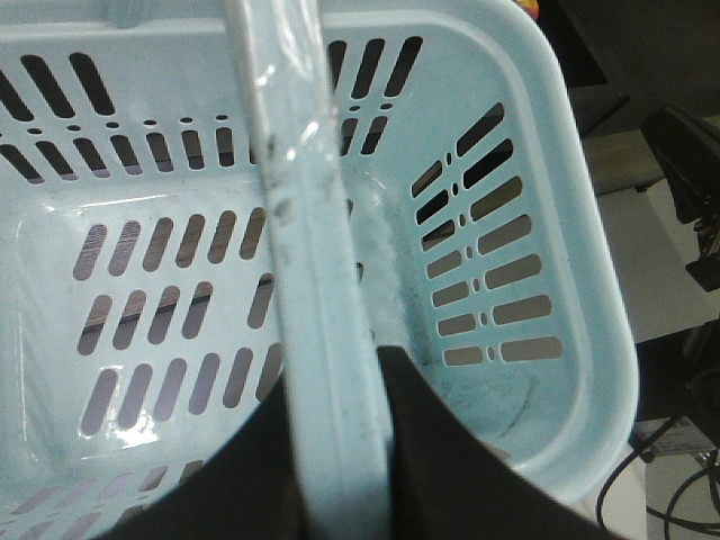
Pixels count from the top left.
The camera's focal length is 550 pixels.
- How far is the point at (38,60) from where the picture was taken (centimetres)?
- It's about 21.0 centimetres away.
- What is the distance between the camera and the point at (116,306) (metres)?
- About 0.307 metres from the camera.
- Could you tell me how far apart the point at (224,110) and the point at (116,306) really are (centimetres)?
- Straight line: 12.6 centimetres.
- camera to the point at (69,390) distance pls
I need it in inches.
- 11.4 inches.
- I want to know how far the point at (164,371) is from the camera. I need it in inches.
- That's 11.9 inches.
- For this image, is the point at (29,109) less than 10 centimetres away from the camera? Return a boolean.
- False
